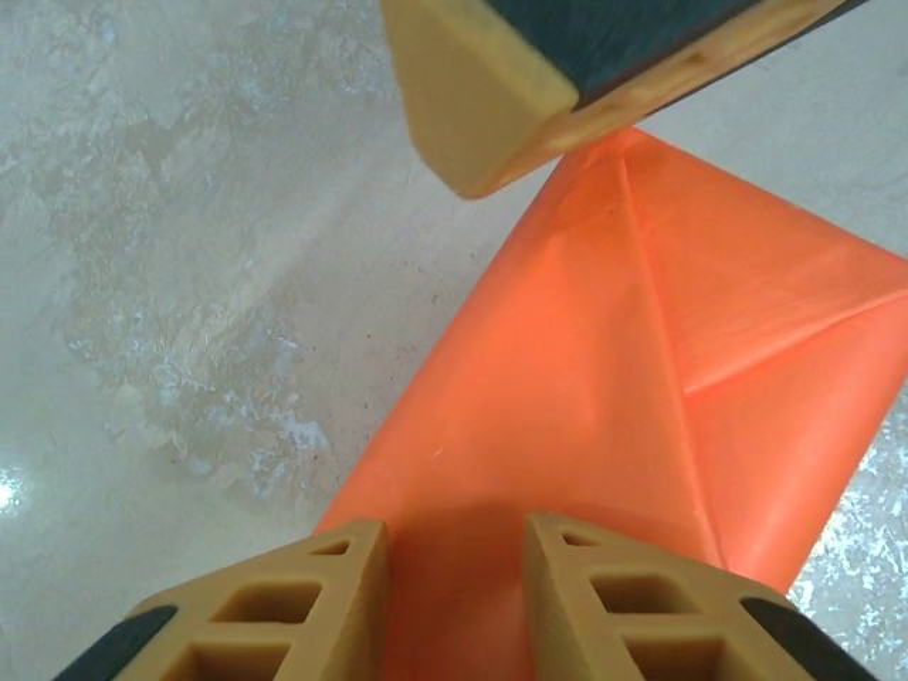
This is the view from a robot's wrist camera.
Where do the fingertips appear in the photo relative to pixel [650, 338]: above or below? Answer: Below.
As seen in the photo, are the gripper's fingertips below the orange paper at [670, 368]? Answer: Yes.
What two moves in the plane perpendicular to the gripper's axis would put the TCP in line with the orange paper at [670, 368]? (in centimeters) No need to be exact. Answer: Right: 4 centimeters, up: 3 centimeters.
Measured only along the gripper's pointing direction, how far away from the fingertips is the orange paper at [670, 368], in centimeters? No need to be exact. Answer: 1 centimeter.
